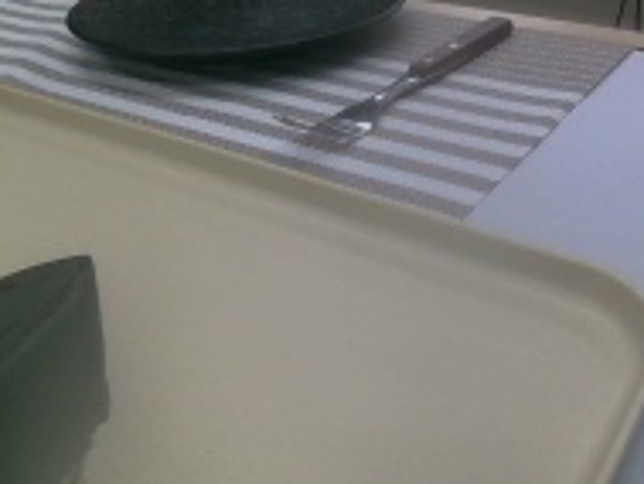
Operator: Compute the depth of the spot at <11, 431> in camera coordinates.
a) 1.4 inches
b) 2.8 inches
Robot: b
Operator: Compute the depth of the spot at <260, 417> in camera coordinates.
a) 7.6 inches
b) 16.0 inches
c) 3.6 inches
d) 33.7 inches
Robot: a
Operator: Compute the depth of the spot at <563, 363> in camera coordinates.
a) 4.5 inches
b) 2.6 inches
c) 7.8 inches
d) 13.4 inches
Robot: c
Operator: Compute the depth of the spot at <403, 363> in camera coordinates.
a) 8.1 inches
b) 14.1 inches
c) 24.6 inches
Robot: a
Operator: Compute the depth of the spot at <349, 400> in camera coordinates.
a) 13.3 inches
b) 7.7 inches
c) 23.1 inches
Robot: b
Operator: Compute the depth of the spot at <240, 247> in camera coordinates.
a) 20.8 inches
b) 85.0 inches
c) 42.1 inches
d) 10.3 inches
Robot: d
